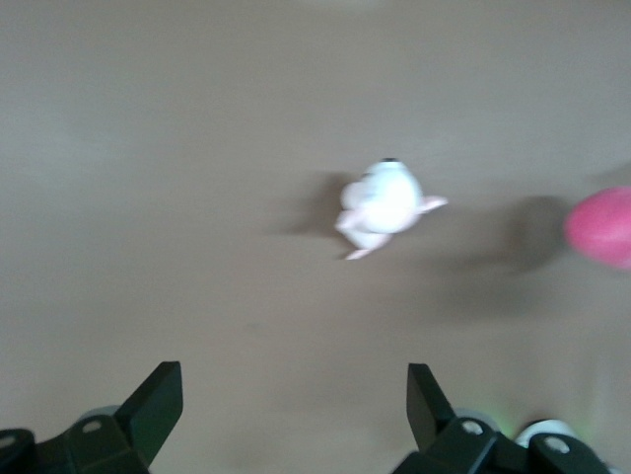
camera proximity pixel column 148, row 321 vs the puppy plush at column 384, row 201: puppy plush at column 384, row 201
d(the puppy plush at column 384, row 201, pixel column 72, row 71) (cm): 51.8
farther from camera (pixel column 402, row 339 vs pixel column 72, row 71): pixel column 402, row 339
pixel column 448, row 171 depth value (cm): 73.8
pixel column 85, row 153 z distance from camera (cm): 60.4
distance from camera to pixel column 483, row 369 (cm): 81.2
viewer distance to pixel column 238, row 113 (cm): 64.5
